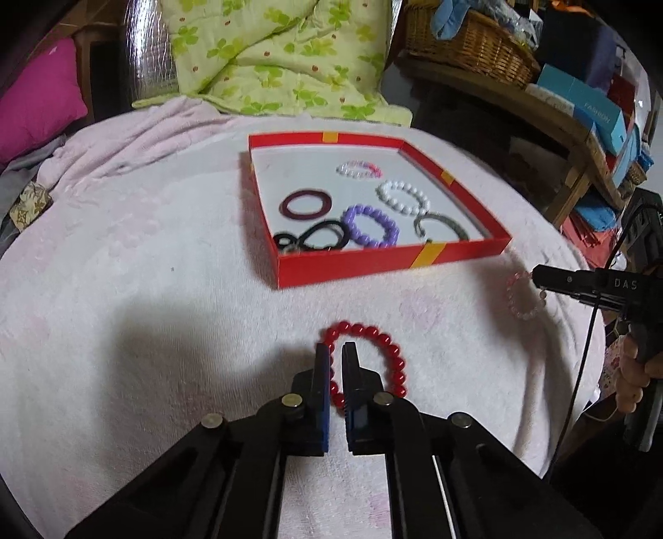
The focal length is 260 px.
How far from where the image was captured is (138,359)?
12.8 centimetres

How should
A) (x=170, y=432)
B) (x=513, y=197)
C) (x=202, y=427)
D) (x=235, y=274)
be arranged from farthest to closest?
(x=513, y=197) > (x=235, y=274) > (x=170, y=432) > (x=202, y=427)

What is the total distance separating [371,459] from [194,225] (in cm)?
24.1

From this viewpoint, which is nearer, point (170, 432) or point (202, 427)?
point (202, 427)

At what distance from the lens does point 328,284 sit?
189 mm

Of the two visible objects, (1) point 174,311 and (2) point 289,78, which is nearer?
(1) point 174,311

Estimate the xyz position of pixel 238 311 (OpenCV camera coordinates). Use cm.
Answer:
(-6.4, 1.8, 16.7)

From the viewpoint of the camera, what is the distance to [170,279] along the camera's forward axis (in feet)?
0.569

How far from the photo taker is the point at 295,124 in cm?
46.6

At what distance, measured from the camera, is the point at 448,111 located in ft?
2.880

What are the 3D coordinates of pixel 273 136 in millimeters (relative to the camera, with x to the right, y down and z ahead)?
(-84, -214, 317)

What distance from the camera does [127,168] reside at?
0.320 meters

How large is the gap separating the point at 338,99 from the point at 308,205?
606 millimetres

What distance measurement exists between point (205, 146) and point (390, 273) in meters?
0.398

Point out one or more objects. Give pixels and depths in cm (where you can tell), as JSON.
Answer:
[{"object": "pink towel", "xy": [145, 290], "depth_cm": 16.2}, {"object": "red bead bracelet", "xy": [389, 353]}, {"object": "red box", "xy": [373, 265], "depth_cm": 19.0}, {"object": "purple bracelet", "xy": [371, 226]}]

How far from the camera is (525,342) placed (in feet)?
0.595

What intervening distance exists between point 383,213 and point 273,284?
13.8 centimetres

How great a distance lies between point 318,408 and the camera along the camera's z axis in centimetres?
8.0
